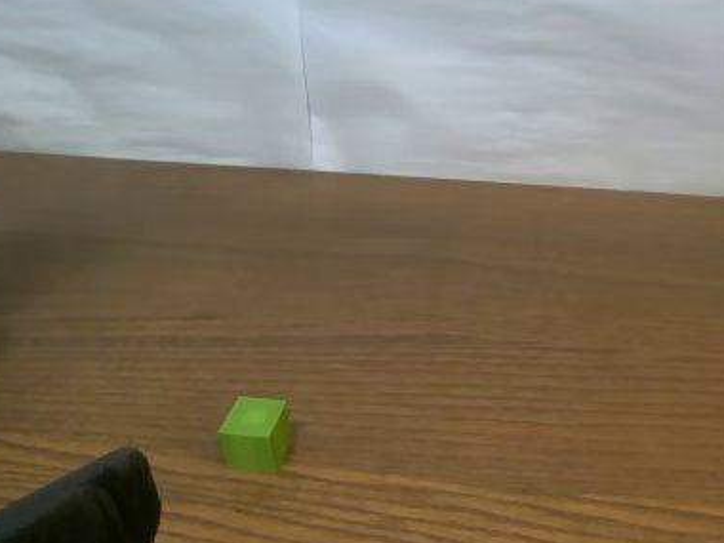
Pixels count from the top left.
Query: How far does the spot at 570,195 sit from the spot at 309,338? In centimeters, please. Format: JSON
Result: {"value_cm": 31.7}
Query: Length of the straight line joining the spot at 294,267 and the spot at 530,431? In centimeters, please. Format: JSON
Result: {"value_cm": 24.6}
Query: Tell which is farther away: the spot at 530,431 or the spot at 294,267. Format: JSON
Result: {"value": "spot at 294,267"}
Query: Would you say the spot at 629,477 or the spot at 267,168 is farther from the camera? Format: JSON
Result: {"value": "spot at 267,168"}
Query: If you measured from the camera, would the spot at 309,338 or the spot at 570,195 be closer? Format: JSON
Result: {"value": "spot at 309,338"}
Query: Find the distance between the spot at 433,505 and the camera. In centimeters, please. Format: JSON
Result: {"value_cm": 29.5}
